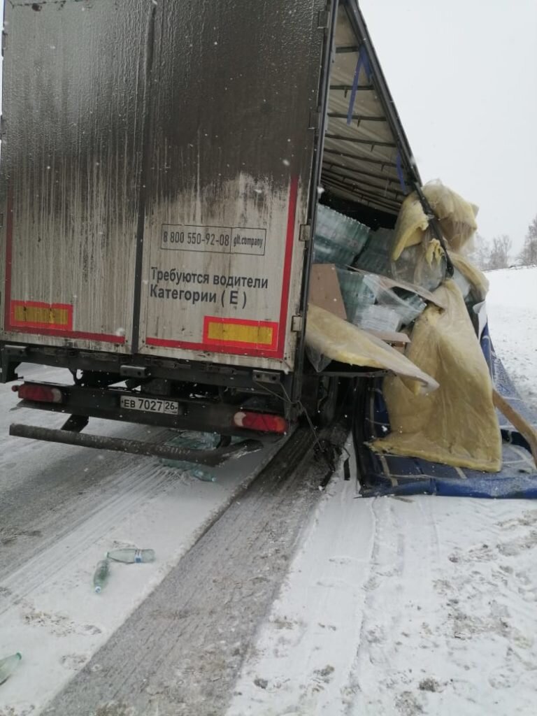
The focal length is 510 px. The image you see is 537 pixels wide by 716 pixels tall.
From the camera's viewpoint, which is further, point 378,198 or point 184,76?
point 378,198

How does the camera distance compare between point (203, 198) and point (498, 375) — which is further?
point (498, 375)

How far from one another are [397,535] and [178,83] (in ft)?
12.6

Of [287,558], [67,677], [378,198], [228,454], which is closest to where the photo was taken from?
[67,677]

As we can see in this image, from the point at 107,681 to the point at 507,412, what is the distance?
4.46m

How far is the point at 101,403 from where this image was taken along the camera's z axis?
4715 mm

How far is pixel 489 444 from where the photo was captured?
5168 mm

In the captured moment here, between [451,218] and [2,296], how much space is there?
517cm

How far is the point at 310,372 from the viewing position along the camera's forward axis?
4512 mm

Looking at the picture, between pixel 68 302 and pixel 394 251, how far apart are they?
375 cm

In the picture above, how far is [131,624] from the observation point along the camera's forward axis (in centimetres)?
280

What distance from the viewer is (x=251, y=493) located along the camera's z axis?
471 centimetres

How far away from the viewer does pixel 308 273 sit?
3.90 metres

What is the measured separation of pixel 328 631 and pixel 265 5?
4.19 metres

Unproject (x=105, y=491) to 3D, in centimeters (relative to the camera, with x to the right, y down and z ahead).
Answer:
(-143, 116, 450)

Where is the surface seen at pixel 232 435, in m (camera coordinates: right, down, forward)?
(-0.31, 0.68, 4.49)

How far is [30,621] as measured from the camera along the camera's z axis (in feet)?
9.01

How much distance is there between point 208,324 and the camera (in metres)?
4.08

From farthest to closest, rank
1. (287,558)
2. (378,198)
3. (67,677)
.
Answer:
(378,198)
(287,558)
(67,677)

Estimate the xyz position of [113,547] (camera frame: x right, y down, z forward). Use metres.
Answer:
(-1.06, 1.30, 3.54)

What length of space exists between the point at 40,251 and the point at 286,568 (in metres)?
3.27

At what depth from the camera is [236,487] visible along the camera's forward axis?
478 centimetres
